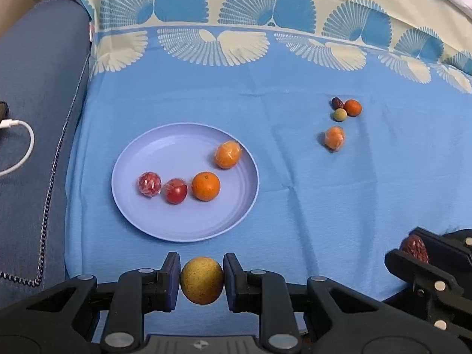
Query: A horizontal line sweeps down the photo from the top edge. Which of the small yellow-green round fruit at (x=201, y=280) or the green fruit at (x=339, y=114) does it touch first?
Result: The green fruit
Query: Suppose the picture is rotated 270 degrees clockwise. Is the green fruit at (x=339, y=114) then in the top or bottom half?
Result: Top
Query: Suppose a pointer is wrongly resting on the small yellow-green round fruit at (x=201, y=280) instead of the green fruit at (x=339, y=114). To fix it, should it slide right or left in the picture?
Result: Right
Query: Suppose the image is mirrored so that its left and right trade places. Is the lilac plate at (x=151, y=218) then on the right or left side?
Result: Right
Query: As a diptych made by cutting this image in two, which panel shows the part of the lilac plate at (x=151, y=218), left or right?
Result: Left
